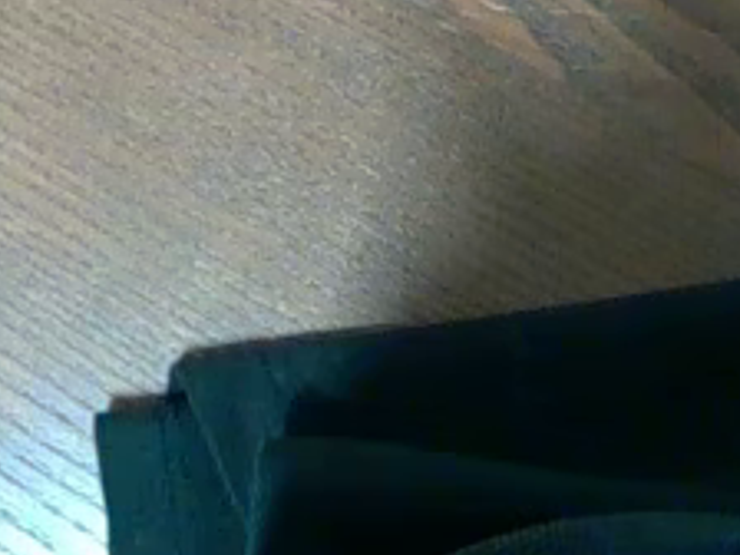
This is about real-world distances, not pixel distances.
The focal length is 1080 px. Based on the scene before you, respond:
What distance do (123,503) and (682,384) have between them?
13.1 cm

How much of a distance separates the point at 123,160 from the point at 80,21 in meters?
0.036

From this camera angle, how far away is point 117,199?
0.258 metres

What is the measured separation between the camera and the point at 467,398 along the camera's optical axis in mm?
250

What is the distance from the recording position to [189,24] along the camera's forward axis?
0.262 m

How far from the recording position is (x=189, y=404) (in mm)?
254

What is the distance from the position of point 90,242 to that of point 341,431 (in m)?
0.074

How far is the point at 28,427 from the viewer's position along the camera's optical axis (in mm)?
254

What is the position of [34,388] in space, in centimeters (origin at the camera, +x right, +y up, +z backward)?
(-7.8, -2.6, -25.4)

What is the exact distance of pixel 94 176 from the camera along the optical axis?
259 mm

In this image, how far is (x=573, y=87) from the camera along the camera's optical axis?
10.30 inches

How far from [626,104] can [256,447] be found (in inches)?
4.78

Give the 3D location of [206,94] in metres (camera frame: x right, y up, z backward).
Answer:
(-0.039, 0.044, -0.261)

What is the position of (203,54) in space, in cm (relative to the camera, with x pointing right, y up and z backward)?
(-4.0, 5.4, -26.2)

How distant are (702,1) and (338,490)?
0.491 ft

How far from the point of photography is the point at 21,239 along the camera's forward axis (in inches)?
10.14

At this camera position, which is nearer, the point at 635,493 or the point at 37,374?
the point at 635,493

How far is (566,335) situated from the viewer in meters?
0.250

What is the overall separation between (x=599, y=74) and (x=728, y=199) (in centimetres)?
4.4
